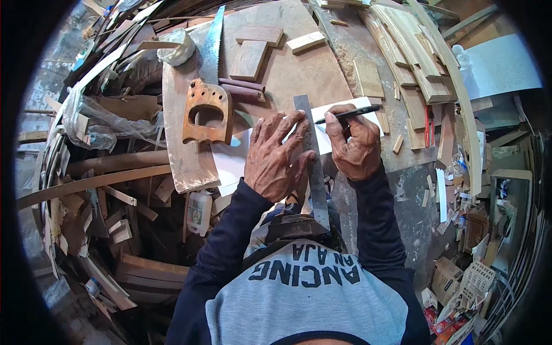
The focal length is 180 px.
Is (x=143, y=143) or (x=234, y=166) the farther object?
(x=143, y=143)

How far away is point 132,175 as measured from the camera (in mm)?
781

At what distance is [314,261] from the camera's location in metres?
0.29

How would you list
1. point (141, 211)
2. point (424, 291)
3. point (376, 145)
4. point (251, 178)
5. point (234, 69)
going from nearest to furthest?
1. point (376, 145)
2. point (251, 178)
3. point (234, 69)
4. point (141, 211)
5. point (424, 291)

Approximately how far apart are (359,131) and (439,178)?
5.390 feet

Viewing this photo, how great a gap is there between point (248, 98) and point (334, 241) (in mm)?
389

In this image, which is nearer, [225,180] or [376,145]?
[376,145]

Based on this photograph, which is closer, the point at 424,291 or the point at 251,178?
the point at 251,178

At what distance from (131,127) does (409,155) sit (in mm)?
1276

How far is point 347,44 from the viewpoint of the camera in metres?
0.36

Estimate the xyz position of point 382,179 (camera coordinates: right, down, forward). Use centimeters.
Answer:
(14.4, 0.2, 23.6)

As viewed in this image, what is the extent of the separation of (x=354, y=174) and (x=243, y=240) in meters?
0.20

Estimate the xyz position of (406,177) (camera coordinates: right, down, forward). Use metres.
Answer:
(1.027, -0.005, 1.247)

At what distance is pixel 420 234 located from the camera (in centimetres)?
126.0

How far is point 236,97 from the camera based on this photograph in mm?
307

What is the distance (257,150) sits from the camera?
0.852ft

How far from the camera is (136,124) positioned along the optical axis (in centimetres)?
72.7

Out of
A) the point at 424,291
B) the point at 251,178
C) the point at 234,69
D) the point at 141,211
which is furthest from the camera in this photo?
the point at 424,291

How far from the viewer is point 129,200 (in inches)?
22.02

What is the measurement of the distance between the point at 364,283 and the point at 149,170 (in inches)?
50.36

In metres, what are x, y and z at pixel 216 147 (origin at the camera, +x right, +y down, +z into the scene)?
(-0.124, -0.055, 0.296)

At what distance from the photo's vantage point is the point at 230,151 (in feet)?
0.97

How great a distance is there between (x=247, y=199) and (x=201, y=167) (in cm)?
13.8
